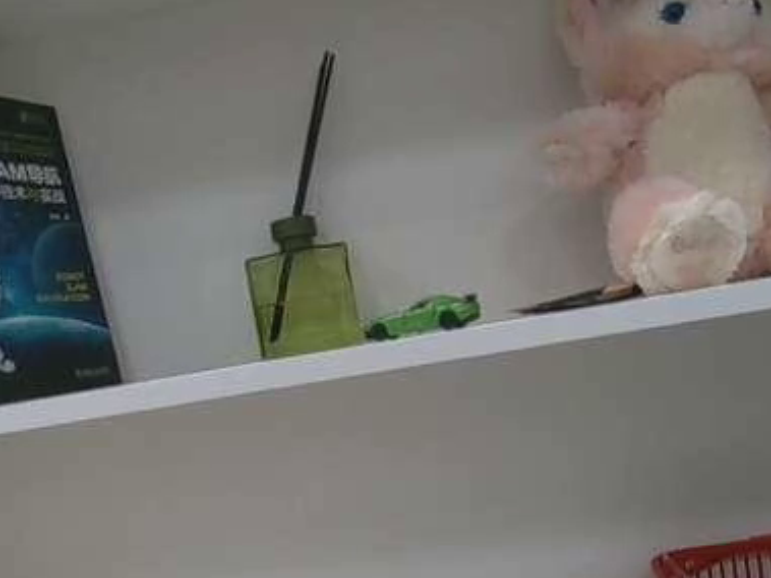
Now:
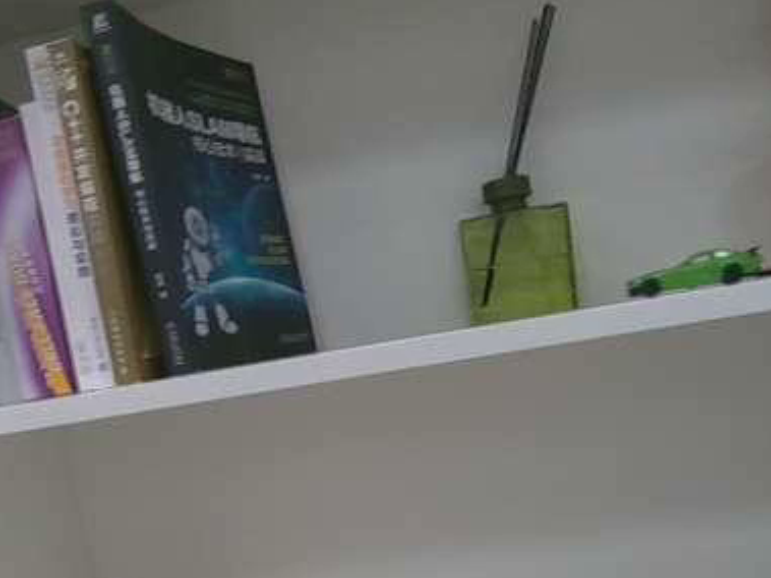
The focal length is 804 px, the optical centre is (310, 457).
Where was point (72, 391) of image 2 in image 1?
out of view
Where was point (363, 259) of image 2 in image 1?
[166, 295]
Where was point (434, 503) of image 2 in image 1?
[242, 530]
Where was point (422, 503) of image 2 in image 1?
[231, 530]
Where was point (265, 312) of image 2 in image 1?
[55, 348]
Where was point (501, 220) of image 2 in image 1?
[289, 259]
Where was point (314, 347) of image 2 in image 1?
[119, 379]
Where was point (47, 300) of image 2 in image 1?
out of view
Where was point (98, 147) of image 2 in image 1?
out of view
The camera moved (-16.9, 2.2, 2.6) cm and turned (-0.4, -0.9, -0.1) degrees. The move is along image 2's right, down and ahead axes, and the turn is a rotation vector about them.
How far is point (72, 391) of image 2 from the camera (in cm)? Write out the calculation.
Same point in image 1: out of view, so can't triangulate
Depth by eye ≈ 59.6 cm
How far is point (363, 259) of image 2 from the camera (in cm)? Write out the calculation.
Same point in image 1: (166, 295)
Lens distortion: small
Corrected for the turn = (166, 295) rotated by (0.4, 0.9, 0.1) degrees = (179, 289)
Parallax in x = 179 - 363 = -184 px
Pixels from centre = 179 - 310 = -131 px
Depth = (focal length * move right - pixels from centre * move ahead) / parallax = (804 * (-16.9) - (-131) * 2.6) / (-184) = (-13587.6 - (-340.6)) / (-184) = -13247 / (-184) = 72.0 cm
